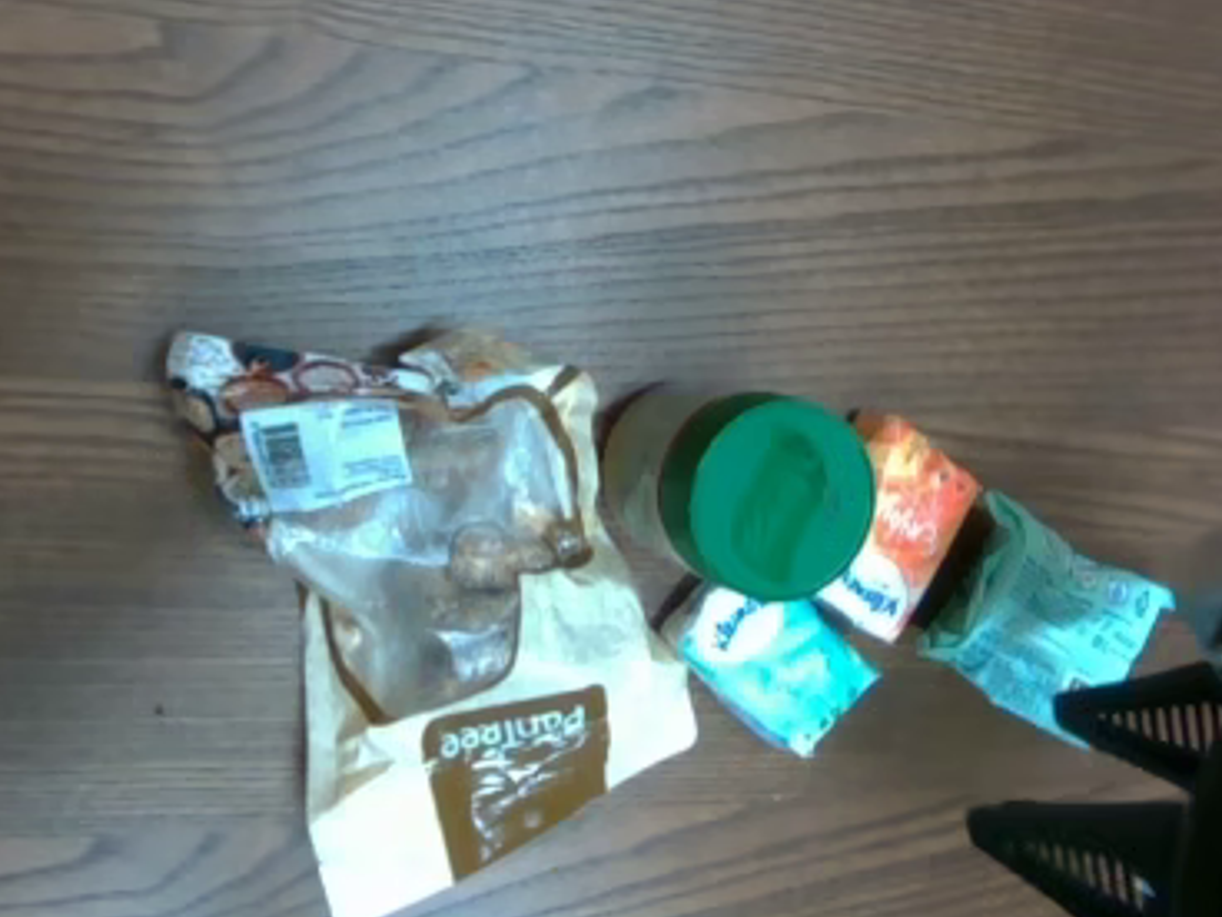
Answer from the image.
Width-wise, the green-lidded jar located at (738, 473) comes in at 61mm.
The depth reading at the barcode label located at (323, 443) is 346mm.
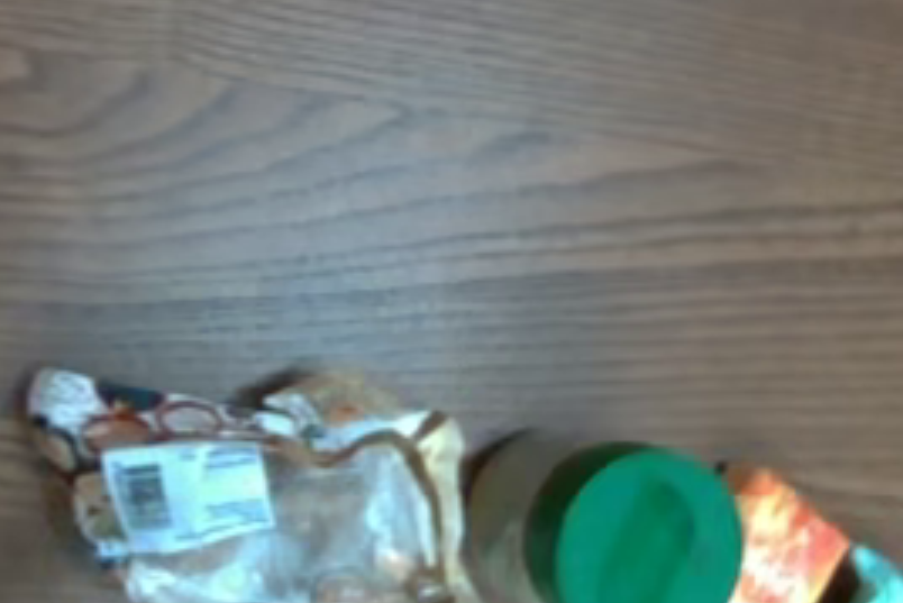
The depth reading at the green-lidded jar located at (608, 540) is 338mm.
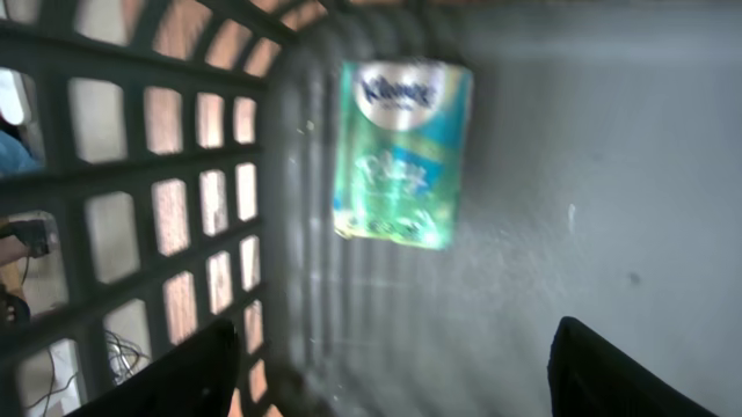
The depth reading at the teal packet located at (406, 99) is 150mm.
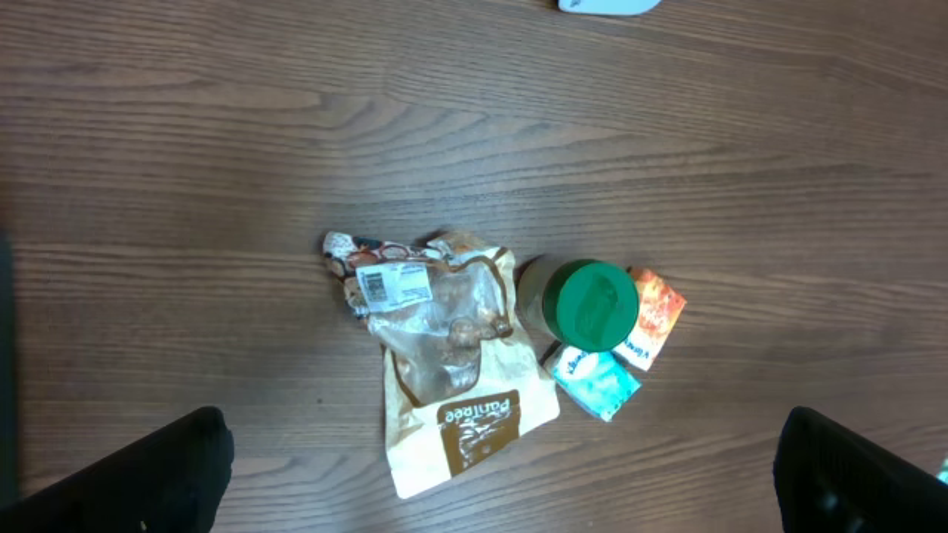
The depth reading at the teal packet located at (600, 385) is 409mm.
